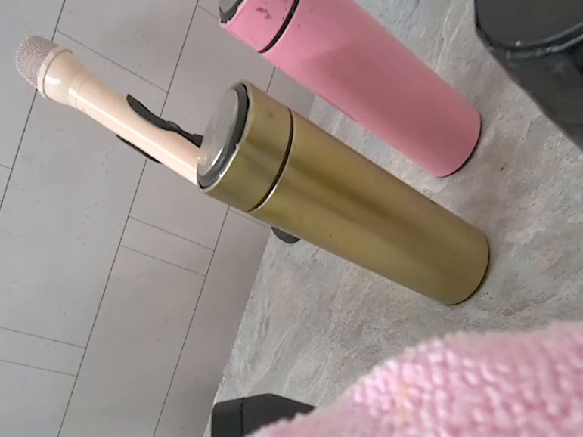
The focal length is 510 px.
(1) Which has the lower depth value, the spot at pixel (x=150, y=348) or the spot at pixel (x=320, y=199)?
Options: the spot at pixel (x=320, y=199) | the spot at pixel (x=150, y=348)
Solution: the spot at pixel (x=320, y=199)
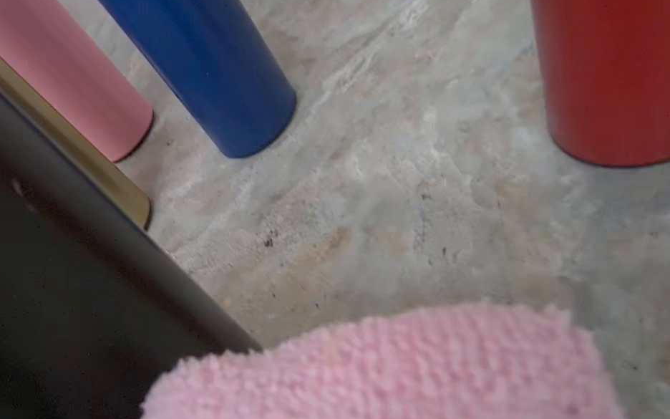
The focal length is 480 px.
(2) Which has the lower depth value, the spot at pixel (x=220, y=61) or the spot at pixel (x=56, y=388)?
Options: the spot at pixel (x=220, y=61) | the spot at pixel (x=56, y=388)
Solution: the spot at pixel (x=56, y=388)
